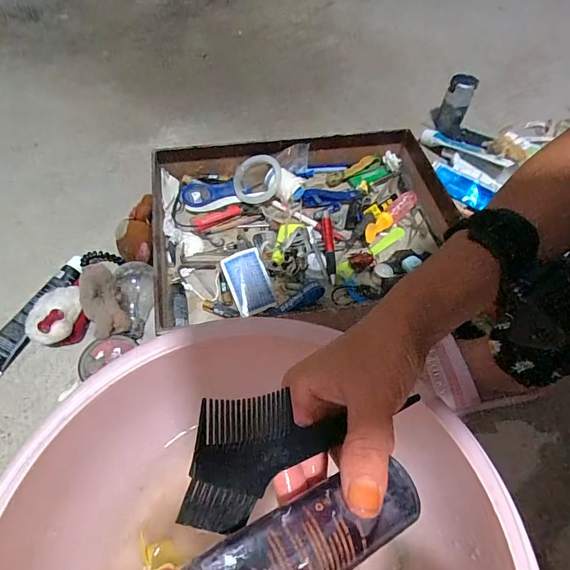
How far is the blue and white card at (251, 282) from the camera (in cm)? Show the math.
Edges: (236, 252), (261, 312)
Physical size: about 8.8 cm
Size in pixels = sqrt((261 - 236)^2 + (312 - 252)^2) = 65 px
Focal length: about 400 px
Depth = focal length * physical size / size in pixels = 400 * 8.8 / 65 = 54.2 cm
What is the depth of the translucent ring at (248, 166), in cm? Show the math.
Edges: (257, 155), (257, 205)
Physical size: about 7.7 cm
Size in pixels = 205 - 155 = 50 px
Depth = focal length * physical size / size in pixels = 400 * 7.7 / 50 = 61.6 cm
